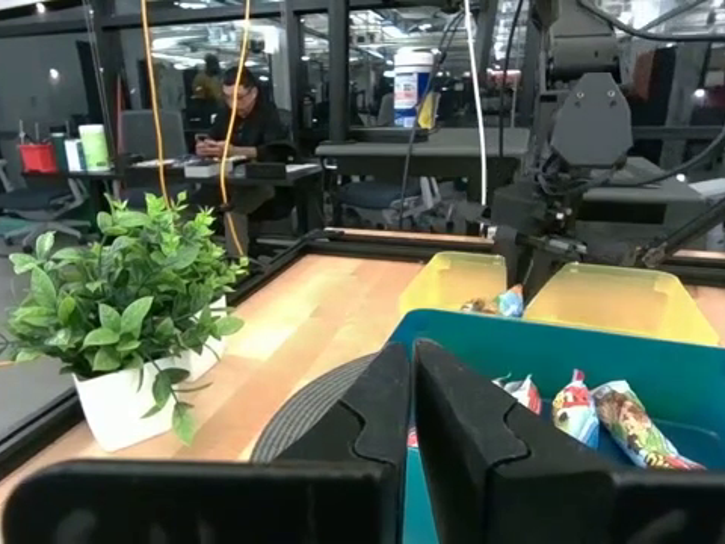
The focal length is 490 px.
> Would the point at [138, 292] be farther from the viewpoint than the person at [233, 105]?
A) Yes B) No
B
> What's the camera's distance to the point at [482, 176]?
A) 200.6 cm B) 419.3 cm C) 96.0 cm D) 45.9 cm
C
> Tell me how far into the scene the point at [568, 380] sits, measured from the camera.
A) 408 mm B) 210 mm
A
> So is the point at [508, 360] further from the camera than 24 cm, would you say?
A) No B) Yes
B
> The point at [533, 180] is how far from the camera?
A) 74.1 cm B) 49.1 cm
B
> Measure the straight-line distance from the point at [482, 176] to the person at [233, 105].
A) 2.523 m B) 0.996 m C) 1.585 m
C
